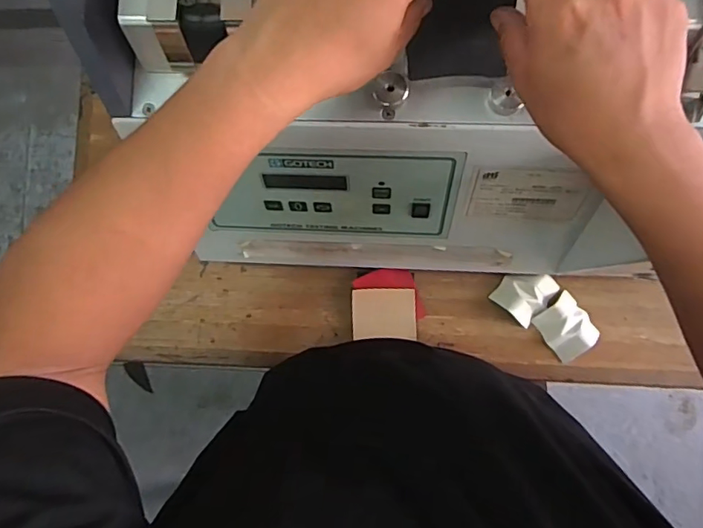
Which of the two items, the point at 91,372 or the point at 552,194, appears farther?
the point at 552,194

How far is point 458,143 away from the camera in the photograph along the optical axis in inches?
14.76

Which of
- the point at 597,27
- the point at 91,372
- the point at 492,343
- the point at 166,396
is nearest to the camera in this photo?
the point at 597,27

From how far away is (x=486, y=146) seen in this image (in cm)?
37.7

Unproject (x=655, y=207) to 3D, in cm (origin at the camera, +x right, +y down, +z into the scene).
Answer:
(15.0, -2.8, 25.5)

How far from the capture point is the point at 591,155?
263 mm

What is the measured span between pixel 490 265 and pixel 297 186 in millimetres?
219

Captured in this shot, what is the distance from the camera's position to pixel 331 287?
2.011 ft

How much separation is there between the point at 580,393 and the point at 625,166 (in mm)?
1235

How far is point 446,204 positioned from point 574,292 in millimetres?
253

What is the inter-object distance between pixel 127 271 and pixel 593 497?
28.0 cm

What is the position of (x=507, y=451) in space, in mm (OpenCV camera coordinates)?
(93, 111, 310)

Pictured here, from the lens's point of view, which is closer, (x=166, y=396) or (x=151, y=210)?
(x=151, y=210)

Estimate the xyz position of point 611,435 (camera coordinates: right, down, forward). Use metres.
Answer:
(0.645, 0.424, 1.288)

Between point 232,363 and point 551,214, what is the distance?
392 millimetres

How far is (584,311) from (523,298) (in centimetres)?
7.1

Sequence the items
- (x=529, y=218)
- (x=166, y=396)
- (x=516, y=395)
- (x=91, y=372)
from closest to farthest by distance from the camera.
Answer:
(x=91, y=372)
(x=516, y=395)
(x=529, y=218)
(x=166, y=396)

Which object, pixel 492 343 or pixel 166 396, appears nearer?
pixel 492 343

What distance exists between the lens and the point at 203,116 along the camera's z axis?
0.253 m

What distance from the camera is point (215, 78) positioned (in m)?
0.251

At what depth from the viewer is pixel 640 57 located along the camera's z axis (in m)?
0.244

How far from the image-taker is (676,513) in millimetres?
1276

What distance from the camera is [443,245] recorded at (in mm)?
502
